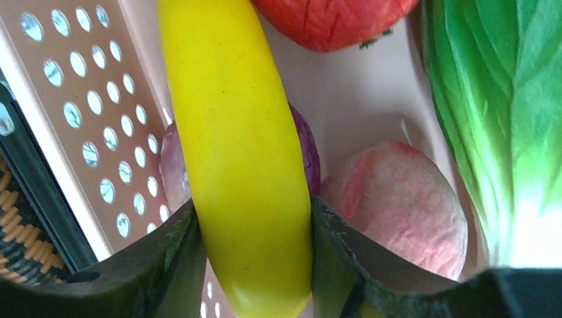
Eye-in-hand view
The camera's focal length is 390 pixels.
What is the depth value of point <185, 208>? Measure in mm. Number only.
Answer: 123
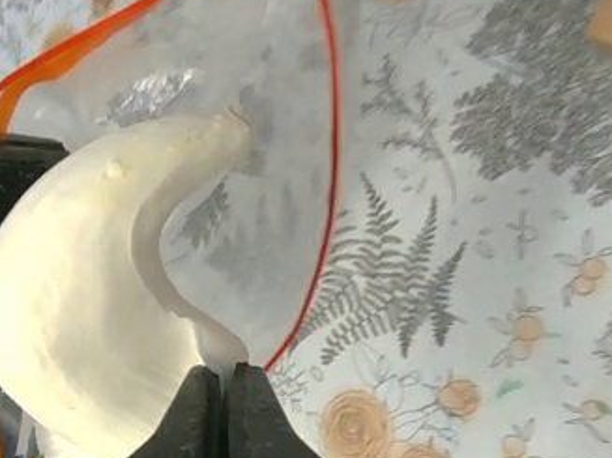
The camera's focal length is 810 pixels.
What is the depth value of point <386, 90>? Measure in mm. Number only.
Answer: 422
